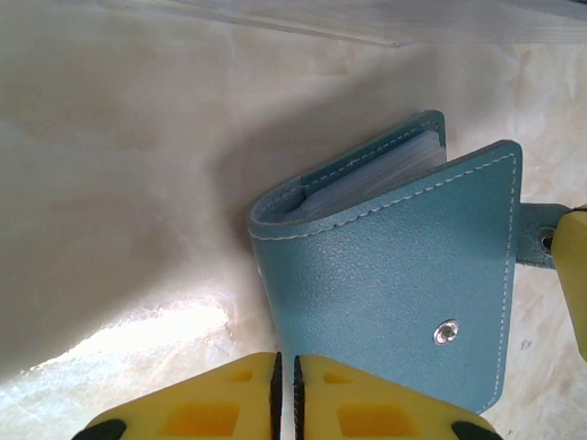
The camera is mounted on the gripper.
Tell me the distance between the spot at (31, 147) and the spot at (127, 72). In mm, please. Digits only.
23
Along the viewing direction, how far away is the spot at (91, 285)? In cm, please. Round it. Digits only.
9
